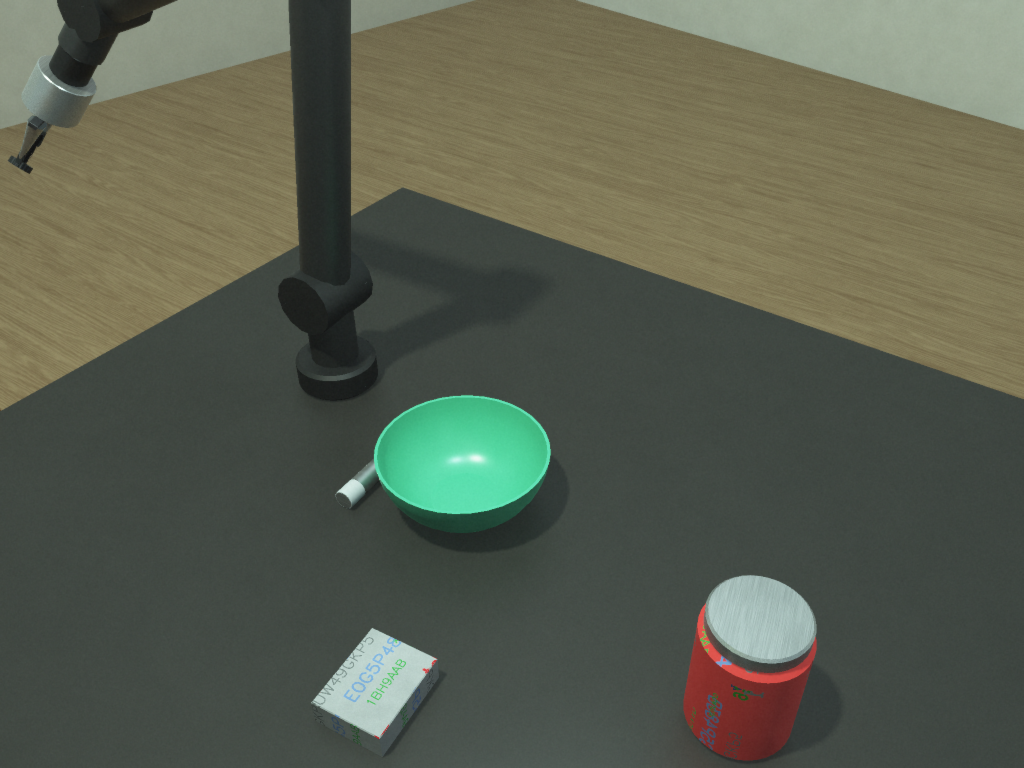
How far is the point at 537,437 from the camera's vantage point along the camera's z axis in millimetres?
946

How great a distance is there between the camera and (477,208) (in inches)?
119.48

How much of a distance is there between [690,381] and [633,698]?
438 millimetres

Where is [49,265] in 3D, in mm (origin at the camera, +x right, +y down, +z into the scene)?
(-1355, -347, 2764)

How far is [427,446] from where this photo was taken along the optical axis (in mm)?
981

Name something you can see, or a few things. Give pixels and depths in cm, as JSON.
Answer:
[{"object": "bowl", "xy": [462, 462], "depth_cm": 98.7}, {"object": "box", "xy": [376, 691], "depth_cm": 74.8}]

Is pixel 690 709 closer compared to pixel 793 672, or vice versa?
pixel 793 672

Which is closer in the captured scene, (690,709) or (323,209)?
(690,709)

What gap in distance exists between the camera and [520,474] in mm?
958

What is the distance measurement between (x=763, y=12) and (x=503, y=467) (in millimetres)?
3714

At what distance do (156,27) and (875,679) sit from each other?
385.6cm

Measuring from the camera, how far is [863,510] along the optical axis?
3.082ft

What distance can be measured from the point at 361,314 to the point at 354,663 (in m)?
0.557

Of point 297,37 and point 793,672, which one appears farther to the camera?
point 297,37

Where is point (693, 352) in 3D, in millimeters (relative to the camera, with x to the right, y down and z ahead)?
(222, -38, 1152)

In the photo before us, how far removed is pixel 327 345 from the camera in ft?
3.457

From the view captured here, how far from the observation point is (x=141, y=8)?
3.344 feet

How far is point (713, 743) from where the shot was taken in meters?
0.724
